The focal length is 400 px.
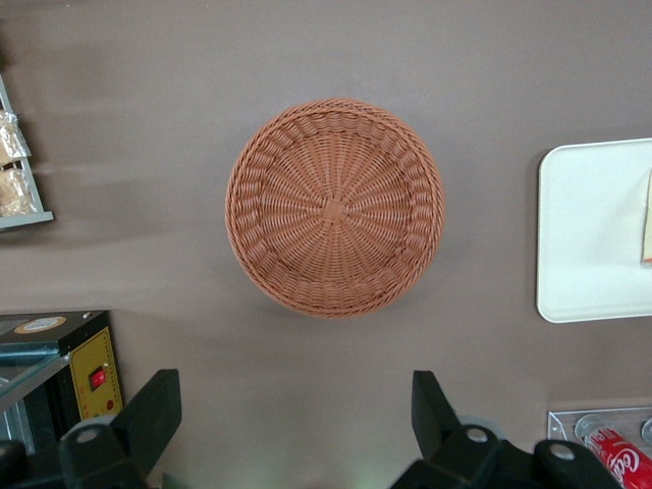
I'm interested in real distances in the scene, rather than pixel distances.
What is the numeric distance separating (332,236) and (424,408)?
0.457 meters

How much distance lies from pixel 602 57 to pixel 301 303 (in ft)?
1.749

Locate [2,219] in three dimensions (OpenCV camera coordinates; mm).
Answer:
(-441, -41, 531)

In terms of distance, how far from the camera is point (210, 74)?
54.7 centimetres

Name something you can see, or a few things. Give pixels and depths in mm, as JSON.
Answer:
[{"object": "tray", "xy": [591, 234], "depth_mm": 583}]

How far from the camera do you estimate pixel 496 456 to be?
97 mm

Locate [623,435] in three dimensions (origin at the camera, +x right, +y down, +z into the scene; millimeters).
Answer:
(480, 302, 641)

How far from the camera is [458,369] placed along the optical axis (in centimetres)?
63.0

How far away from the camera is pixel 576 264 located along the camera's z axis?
1.940ft

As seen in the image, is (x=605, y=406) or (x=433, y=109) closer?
(x=433, y=109)

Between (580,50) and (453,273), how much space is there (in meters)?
0.349

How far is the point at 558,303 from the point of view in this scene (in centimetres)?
60.3

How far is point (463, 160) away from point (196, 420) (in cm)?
59.0

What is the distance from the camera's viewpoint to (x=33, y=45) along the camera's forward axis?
1.781ft

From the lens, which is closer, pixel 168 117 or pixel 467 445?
pixel 467 445

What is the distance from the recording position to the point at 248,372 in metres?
0.636

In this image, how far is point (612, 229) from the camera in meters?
0.581

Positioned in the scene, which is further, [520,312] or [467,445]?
[520,312]
